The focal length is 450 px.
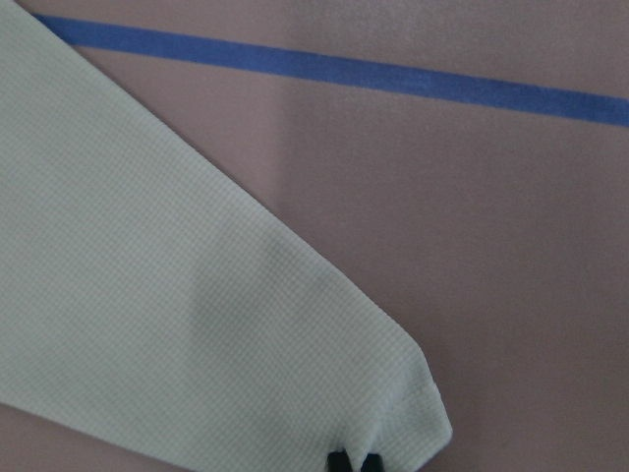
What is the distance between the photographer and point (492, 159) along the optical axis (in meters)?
0.173

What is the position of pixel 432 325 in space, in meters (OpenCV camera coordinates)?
(0.045, 0.035, 0.174)

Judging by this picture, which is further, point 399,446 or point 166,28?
point 166,28

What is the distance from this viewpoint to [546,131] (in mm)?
172

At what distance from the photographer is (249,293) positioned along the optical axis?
0.573 ft

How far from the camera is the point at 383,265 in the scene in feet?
0.575

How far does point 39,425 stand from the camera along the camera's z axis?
183 mm

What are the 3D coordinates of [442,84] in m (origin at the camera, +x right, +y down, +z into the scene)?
(0.049, -0.058, 0.175)

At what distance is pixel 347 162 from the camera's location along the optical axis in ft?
0.580

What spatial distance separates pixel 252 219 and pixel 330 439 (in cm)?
8.6

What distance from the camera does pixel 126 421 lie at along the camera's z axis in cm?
17.6

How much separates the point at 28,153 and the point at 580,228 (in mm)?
216

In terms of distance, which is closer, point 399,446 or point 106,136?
point 399,446

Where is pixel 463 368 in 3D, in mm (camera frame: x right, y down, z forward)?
(56, 51, 173)

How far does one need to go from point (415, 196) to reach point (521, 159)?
0.138 ft

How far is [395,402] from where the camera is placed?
16.1 centimetres

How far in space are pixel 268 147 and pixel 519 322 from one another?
117 mm

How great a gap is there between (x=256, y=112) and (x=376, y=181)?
55 millimetres

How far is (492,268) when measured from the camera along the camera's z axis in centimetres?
17.2

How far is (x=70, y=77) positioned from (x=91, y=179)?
0.043 m
